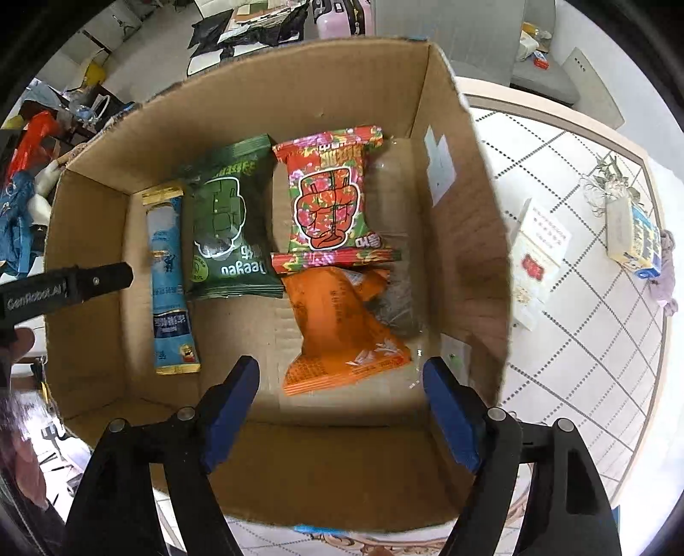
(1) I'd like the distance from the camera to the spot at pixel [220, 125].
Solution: 16.0 centimetres
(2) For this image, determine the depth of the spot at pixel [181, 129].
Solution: 15.2 centimetres
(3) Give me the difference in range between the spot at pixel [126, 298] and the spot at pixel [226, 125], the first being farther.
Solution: 6.1 centimetres
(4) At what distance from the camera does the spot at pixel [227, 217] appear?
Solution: 17.1 centimetres
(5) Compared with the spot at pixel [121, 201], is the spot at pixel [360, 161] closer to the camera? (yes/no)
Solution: yes
